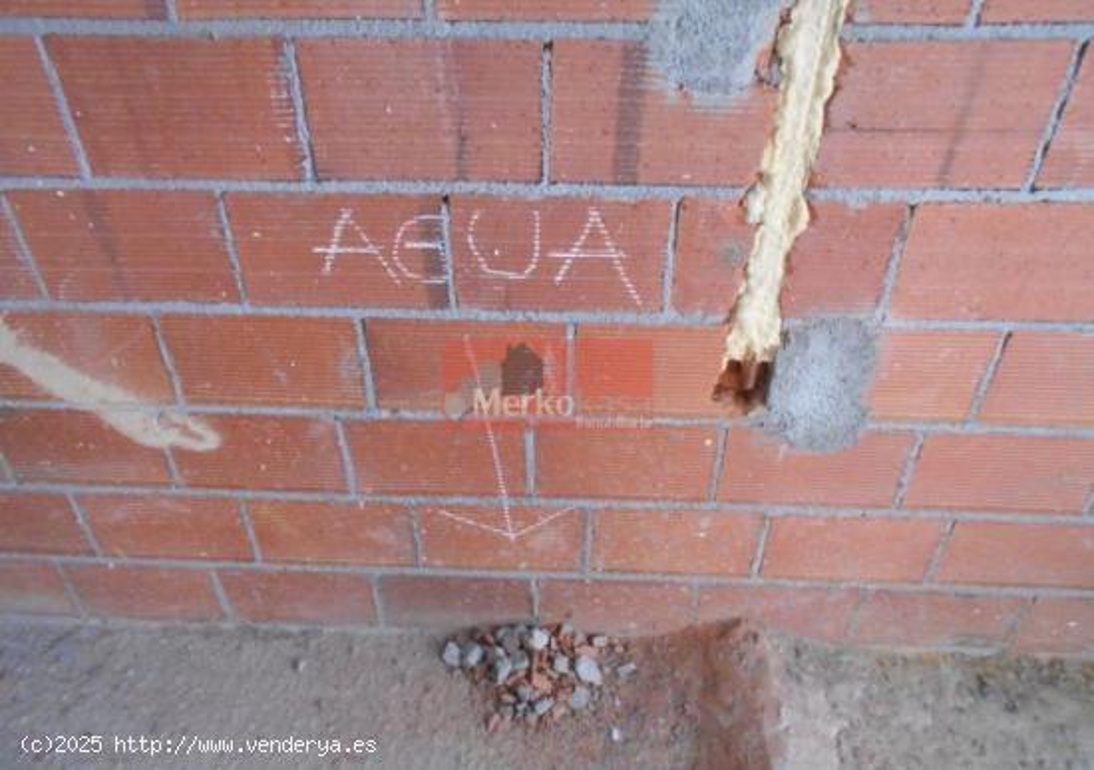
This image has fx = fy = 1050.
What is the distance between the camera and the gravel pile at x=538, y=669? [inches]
Estimated at 66.8 inches.
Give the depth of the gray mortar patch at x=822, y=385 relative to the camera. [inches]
Approximately 57.9 inches.
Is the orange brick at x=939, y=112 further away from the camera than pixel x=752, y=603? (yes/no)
No.
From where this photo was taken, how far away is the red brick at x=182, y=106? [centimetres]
130.4 centimetres, roughly.
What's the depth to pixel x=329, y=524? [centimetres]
The depth is 164.9 centimetres.
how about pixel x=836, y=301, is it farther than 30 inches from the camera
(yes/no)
Yes.
